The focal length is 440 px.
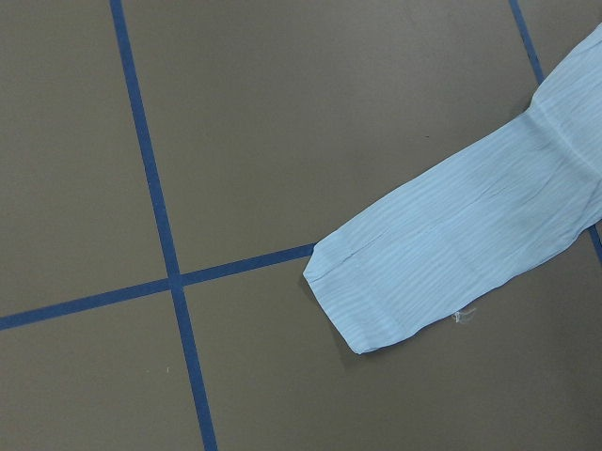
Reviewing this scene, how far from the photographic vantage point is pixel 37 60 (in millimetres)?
379

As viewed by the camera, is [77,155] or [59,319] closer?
[59,319]

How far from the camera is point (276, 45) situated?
1.362ft

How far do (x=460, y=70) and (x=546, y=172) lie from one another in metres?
0.13

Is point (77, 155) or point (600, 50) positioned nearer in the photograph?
point (77, 155)

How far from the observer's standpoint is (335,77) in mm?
419

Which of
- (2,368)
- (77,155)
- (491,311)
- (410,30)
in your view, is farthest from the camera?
(410,30)

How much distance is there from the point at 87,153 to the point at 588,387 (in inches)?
19.54

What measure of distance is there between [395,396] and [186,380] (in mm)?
176

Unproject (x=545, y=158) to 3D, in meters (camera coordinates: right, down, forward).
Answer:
(0.242, -0.069, 0.435)

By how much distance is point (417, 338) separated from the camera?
38.7 centimetres

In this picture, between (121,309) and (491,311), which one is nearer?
(121,309)

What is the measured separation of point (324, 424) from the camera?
363 millimetres

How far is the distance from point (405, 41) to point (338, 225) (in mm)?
202

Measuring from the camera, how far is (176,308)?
1.184 ft

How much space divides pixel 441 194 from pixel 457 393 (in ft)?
0.59

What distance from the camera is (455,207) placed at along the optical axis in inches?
16.24

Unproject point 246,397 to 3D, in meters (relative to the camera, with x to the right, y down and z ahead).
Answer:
(-0.045, 0.139, 0.357)

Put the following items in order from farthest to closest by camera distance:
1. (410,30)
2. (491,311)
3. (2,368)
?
(410,30) → (491,311) → (2,368)

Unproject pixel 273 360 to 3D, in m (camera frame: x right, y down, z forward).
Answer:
(-0.024, 0.111, 0.365)

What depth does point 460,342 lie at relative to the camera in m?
0.39

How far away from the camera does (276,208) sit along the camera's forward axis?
0.39 meters

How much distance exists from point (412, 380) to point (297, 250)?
150 mm
